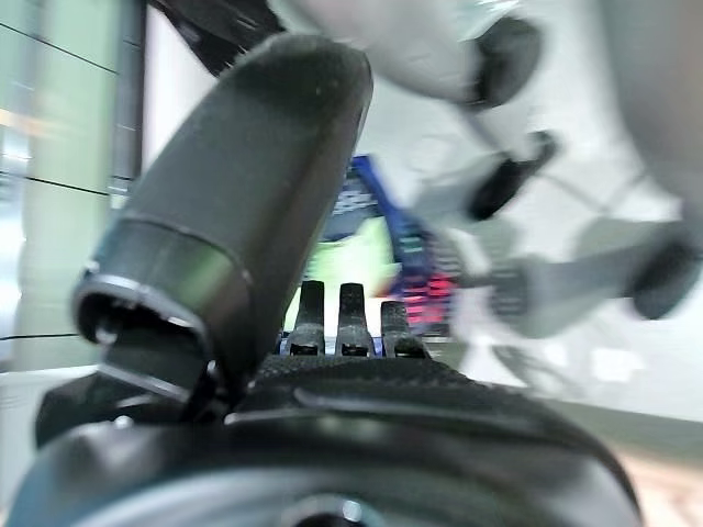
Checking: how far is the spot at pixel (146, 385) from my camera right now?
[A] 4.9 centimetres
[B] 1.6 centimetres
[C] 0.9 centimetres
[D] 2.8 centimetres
A

